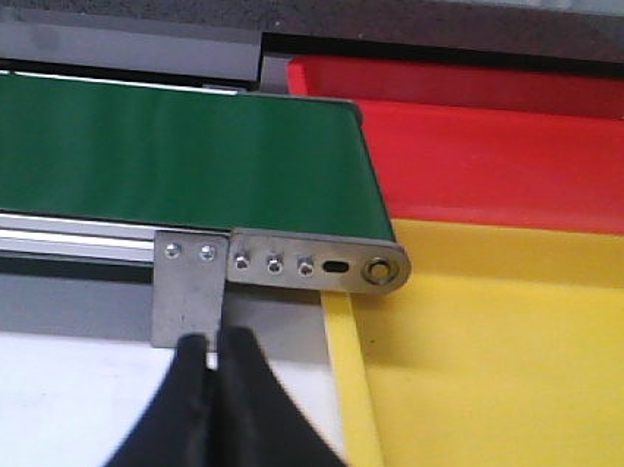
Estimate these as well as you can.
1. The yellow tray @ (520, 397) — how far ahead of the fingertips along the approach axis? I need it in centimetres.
18.5 centimetres
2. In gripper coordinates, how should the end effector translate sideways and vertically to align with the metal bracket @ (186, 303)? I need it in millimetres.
15 millimetres left, 97 millimetres down
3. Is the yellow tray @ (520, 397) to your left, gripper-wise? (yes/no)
No
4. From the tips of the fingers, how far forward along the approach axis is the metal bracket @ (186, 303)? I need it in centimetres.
20.0 centimetres
